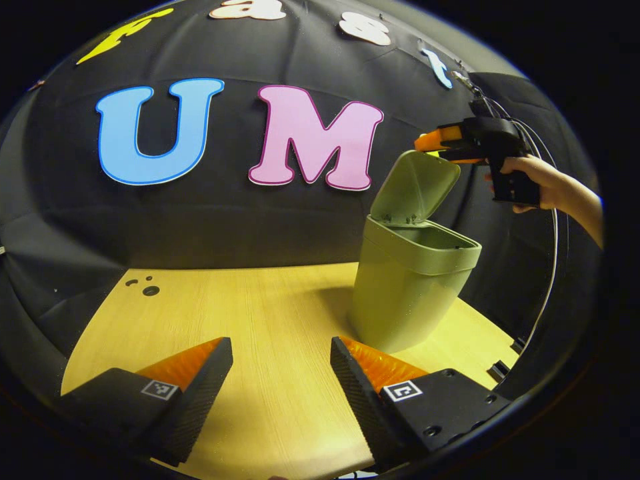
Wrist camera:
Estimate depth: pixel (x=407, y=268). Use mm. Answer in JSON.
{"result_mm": 325}
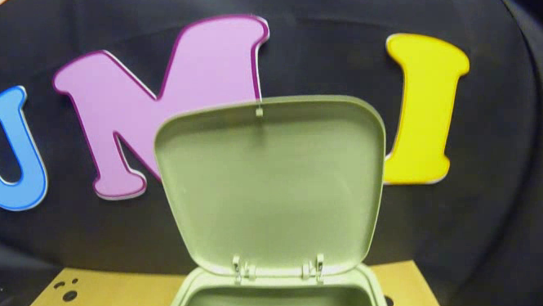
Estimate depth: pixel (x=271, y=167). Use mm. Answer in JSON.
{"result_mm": 210}
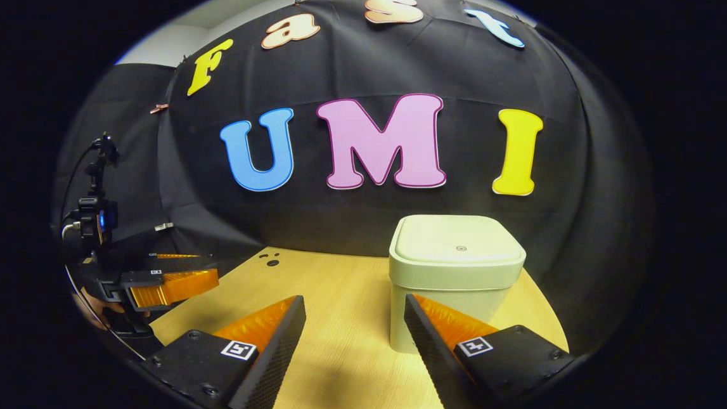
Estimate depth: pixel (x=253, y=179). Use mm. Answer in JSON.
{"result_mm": 632}
